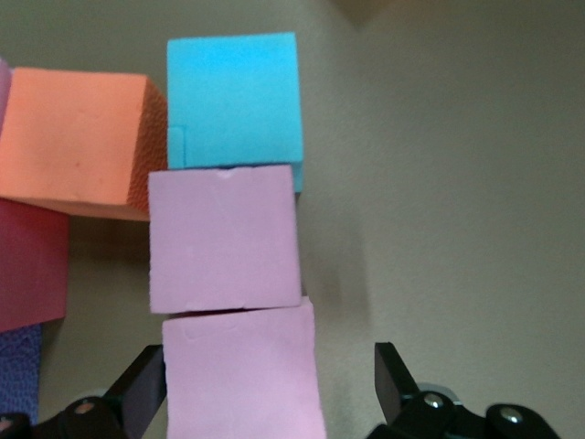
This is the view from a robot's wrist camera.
Input: How far off is the pink block at pixel (242,379) from the spot at pixel (225,155)?
A) 0.091 m
B) 0.128 m
C) 0.180 m
D) 0.254 m
Output: A) 0.091 m
Input: Who is nearer to the camera, the pink block at pixel (242,379) or the spot at pixel (546,383)?
A) the spot at pixel (546,383)
B) the pink block at pixel (242,379)
Output: B) the pink block at pixel (242,379)
Input: Let me know the depth of the spot at pixel (228,297).
A) 0.073 m
B) 0.138 m
C) 0.261 m
D) 0.494 m
Output: B) 0.138 m
Input: Is the spot at pixel (140,315) or is the spot at pixel (163,220) the farther one from the camera?
A) the spot at pixel (163,220)
B) the spot at pixel (140,315)
Output: B) the spot at pixel (140,315)
